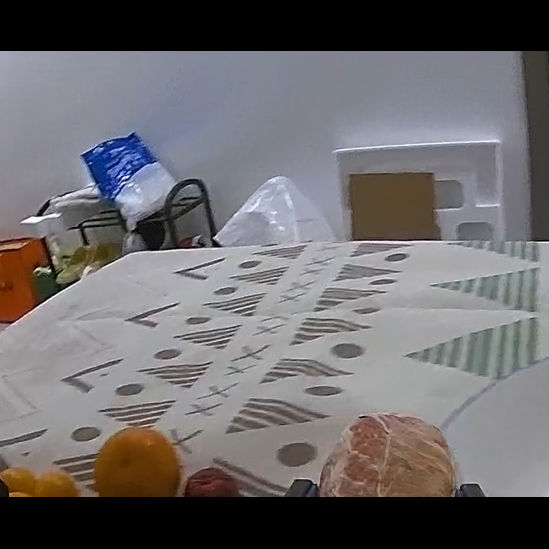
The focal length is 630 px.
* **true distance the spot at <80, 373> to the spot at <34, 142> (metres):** 2.137
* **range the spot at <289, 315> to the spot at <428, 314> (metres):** 0.095
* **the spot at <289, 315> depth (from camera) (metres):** 0.425
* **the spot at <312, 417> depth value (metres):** 0.305
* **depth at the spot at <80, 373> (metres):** 0.417
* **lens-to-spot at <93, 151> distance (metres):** 1.913
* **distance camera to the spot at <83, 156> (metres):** 1.902
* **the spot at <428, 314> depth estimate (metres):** 0.383
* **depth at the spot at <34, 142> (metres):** 2.305
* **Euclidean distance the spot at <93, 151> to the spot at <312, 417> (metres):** 1.775
